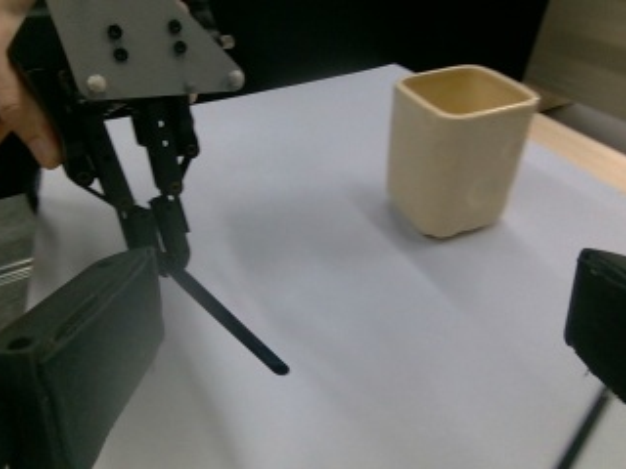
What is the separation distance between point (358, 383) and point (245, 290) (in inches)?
4.32

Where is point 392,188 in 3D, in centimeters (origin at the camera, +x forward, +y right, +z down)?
(36.6, 6.9, -4.0)

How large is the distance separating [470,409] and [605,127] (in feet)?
5.012

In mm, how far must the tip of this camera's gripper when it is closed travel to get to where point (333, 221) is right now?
258

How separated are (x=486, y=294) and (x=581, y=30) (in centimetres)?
145.4

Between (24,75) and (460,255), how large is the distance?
292 millimetres

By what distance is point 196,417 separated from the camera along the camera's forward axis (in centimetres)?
24.2

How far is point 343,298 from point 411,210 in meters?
0.097

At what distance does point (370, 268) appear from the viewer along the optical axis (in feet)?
1.065

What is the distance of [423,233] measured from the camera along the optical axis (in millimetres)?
343

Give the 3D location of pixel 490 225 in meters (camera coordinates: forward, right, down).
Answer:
(0.355, 0.150, -0.007)

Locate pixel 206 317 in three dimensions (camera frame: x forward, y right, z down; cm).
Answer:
(29.7, -7.4, 5.8)

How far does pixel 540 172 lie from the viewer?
1.341 feet

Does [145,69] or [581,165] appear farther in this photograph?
[581,165]

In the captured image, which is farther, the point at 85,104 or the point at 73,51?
the point at 85,104

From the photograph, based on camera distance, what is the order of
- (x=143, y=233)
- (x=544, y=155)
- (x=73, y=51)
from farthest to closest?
(x=544, y=155), (x=143, y=233), (x=73, y=51)

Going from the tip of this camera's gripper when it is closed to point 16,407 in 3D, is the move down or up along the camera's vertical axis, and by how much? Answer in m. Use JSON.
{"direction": "down", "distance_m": 0.016}

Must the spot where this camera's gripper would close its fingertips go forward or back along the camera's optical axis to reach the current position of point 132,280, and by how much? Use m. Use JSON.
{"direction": "back", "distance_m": 0.033}

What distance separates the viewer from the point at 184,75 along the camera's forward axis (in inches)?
6.55

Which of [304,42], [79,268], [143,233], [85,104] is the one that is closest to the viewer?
[85,104]

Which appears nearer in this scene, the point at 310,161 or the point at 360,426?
the point at 360,426

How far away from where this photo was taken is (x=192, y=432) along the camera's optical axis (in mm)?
236

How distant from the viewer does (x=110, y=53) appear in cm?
15.5

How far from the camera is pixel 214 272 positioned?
0.330 metres

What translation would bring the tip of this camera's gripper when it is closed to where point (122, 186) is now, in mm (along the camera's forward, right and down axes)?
(102, -107, -30)

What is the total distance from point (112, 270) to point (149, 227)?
15.6cm

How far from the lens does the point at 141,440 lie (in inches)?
9.22
